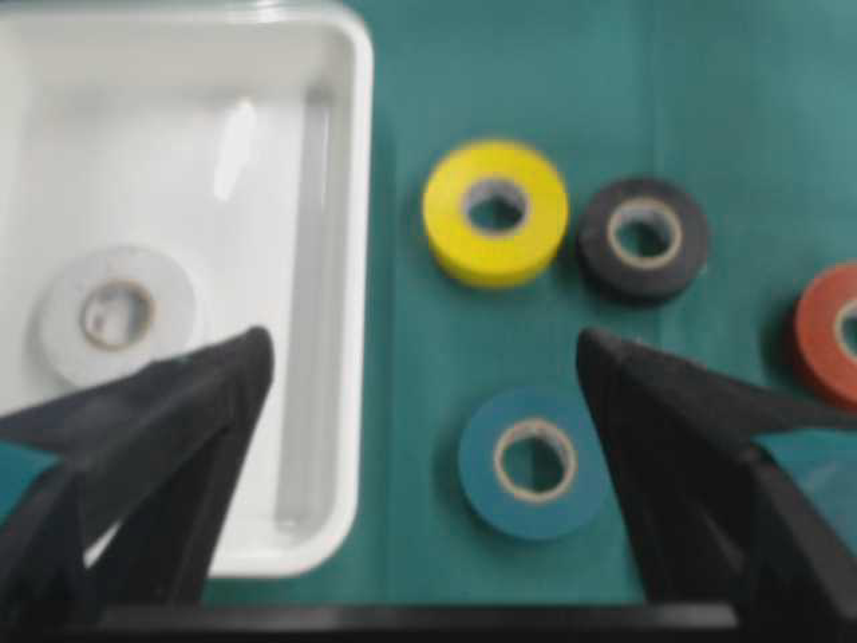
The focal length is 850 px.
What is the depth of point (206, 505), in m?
0.134
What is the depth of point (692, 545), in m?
0.128
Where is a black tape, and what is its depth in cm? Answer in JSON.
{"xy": [659, 277], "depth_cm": 42.4}
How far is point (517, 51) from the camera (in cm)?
49.4
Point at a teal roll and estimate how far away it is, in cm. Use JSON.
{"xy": [542, 414], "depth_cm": 39.9}
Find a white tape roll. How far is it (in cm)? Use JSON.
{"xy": [121, 311], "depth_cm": 42.5}
